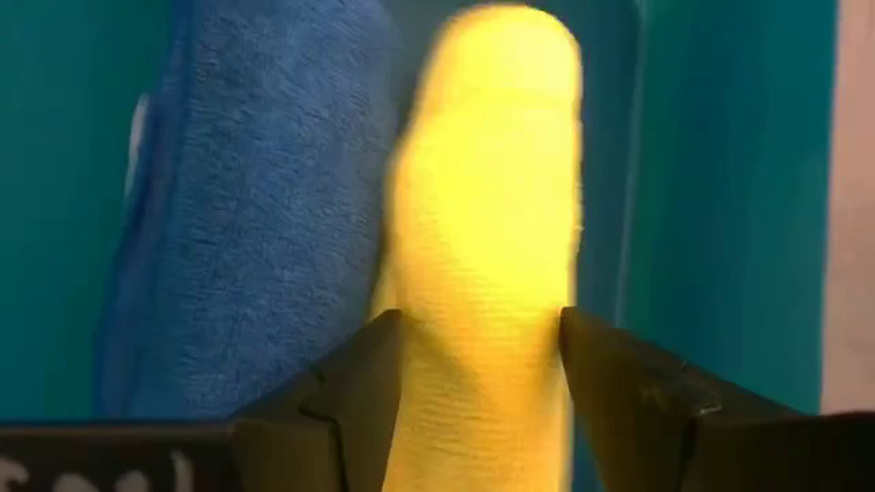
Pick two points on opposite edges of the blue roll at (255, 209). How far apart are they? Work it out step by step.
True size ≈ 5.4 cm
Edge pixels: (138, 191), (376, 229)
Size in pixels = √((376 − 138)² + (229 − 191)²) = 241 px
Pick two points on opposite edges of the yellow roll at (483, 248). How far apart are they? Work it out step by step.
True size ≈ 4.8 cm
Edge pixels: (387, 247), (577, 250)
Size in pixels = √((577 − 387)² + (250 − 247)²) = 190 px
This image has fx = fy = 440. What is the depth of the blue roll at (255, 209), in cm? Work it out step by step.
Distance = focal length × true size ÷ size in pixels = 440 × 5.4 ÷ 241 = 9.9 cm
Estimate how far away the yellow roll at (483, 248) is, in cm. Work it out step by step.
Distance = focal length × true size ÷ size in pixels = 440 × 4.8 ÷ 190 = 11.1 cm
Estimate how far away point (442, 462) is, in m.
0.10
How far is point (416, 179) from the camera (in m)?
0.10
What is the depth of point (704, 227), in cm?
15.7
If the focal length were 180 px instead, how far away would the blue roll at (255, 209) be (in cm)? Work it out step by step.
Distance = focal length × true size ÷ size in pixels = 180 × 5.4 ÷ 241 = 4.0 cm
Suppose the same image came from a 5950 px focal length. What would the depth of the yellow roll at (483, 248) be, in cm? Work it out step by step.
Distance = focal length × true size ÷ size in pixels = 5950 × 4.8 ÷ 190 = 150.3 cm
